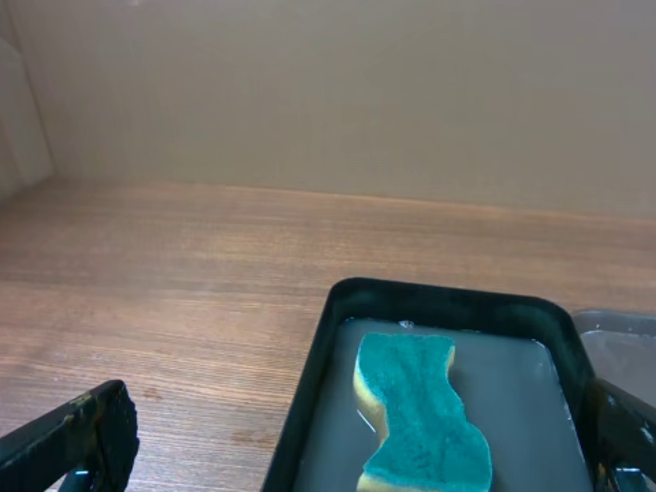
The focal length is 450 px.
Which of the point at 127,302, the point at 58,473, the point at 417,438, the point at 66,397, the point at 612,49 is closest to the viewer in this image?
the point at 58,473

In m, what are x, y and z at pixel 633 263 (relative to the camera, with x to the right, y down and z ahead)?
(0.339, 0.019, 0.467)

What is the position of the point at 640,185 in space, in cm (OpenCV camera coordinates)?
(40.5, -7.9, 54.5)

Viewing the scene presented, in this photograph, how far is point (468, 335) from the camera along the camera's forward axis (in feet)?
1.176

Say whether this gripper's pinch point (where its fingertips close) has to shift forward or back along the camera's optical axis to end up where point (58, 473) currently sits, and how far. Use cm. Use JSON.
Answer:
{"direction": "back", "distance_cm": 2.0}

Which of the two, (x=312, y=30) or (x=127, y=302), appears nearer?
(x=127, y=302)

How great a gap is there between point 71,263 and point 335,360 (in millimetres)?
314

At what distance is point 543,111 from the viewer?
52.3 centimetres

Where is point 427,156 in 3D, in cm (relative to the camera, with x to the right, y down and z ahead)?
(13.2, -11.8, 57.9)

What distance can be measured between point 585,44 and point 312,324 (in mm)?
434

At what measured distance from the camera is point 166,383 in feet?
1.071

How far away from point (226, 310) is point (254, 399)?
0.109 meters

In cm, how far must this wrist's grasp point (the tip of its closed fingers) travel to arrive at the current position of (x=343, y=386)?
23.0

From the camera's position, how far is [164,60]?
585mm

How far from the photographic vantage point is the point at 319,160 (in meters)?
0.612

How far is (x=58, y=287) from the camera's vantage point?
1.435ft

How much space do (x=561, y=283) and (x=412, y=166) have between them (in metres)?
0.246

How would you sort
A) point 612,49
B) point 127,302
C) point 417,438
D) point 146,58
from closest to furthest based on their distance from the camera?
point 417,438 < point 127,302 < point 612,49 < point 146,58

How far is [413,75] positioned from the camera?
532 millimetres

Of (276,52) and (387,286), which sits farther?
(276,52)

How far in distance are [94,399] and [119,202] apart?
580 mm

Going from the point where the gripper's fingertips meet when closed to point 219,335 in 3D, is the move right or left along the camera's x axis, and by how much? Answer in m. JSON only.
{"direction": "left", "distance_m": 0.094}

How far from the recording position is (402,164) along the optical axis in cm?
59.1

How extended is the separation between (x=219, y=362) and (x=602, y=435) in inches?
11.76

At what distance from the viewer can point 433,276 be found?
447 millimetres

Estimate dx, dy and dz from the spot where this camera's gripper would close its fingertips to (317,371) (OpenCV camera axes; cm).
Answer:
(-1.2, 5.3, 21.4)
